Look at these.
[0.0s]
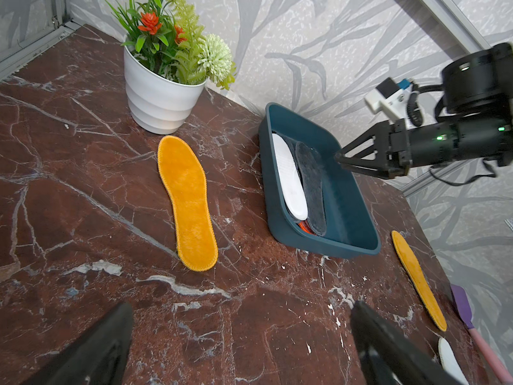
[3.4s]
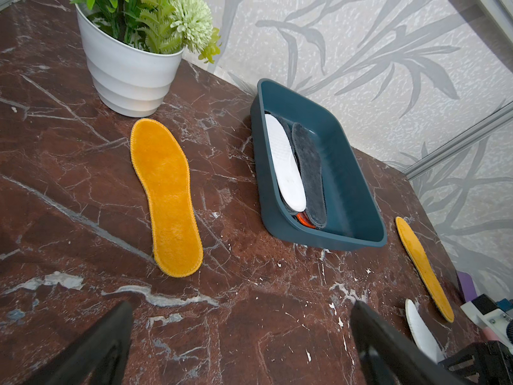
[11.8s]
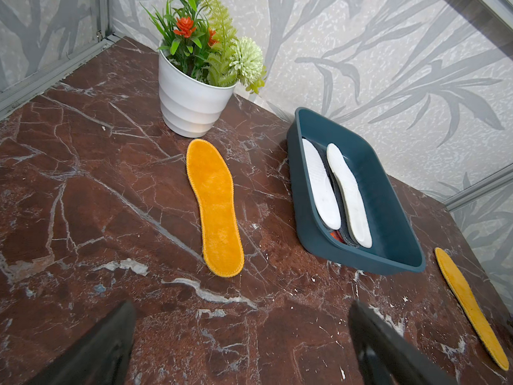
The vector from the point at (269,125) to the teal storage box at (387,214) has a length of 13.1 in.
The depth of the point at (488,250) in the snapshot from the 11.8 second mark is 28.1 in.
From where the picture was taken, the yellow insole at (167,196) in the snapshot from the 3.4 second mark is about 11.4 in away.
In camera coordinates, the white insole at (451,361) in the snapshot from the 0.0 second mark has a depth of 18.5 in.
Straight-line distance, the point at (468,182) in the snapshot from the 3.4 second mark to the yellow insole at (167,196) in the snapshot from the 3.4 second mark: 35.7 in.
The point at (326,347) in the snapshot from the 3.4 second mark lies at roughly 12.2 in from the camera.
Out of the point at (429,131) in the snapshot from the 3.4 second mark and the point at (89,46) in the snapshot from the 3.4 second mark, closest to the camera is the point at (89,46) in the snapshot from the 3.4 second mark.
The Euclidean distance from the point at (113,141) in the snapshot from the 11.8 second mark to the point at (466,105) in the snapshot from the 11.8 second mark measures 33.1 in.
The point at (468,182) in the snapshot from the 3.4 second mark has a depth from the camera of 28.6 in.
